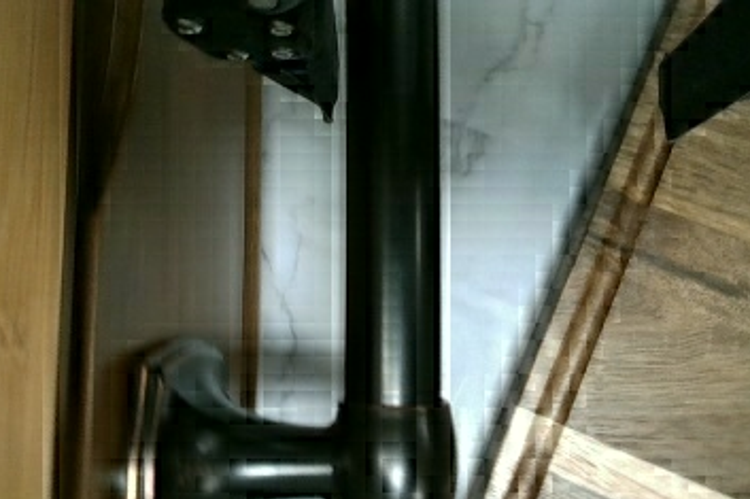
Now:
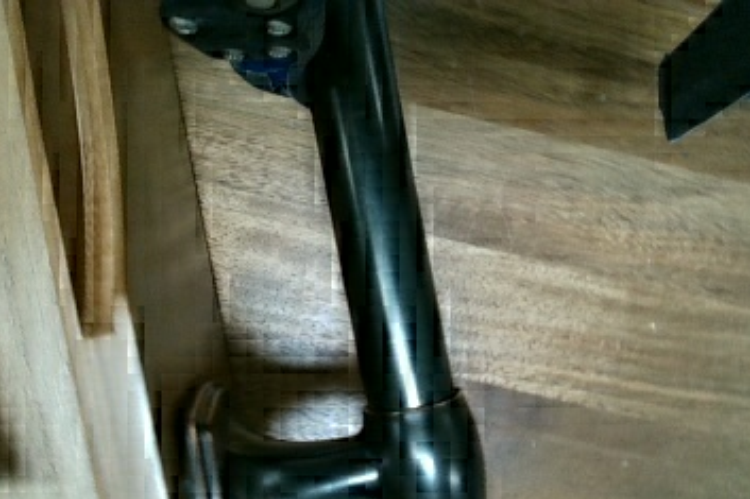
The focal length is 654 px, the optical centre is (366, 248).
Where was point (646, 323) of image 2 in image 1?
out of view
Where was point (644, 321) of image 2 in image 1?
out of view
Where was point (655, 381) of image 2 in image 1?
out of view
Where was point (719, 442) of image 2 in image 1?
out of view
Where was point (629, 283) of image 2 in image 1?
out of view
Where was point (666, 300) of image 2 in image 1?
out of view
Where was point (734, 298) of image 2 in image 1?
out of view
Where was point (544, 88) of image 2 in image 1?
out of view
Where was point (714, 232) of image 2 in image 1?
out of view
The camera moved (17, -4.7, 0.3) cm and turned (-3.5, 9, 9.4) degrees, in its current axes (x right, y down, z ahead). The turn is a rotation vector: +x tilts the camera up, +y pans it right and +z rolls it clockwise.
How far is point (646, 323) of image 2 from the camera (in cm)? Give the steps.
Match in image 1: out of view, so can't triangulate
Estimated depth ≈ 22.5 cm
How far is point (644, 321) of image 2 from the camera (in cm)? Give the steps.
Match in image 1: out of view, so can't triangulate
Estimated depth ≈ 22.5 cm
